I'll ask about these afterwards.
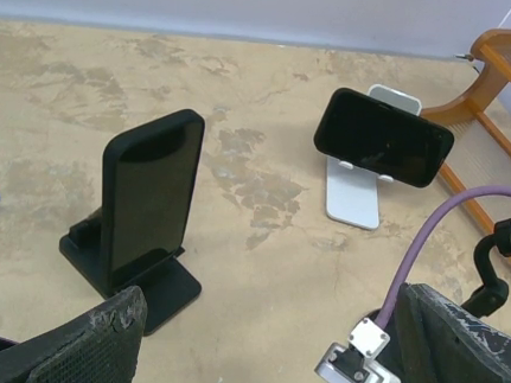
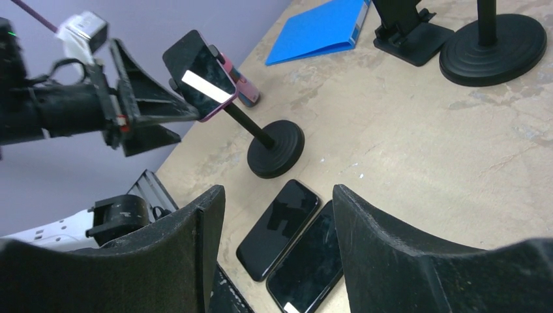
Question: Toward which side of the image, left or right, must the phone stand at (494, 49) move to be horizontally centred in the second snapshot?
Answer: left

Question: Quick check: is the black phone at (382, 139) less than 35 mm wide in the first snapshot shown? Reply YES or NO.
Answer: NO

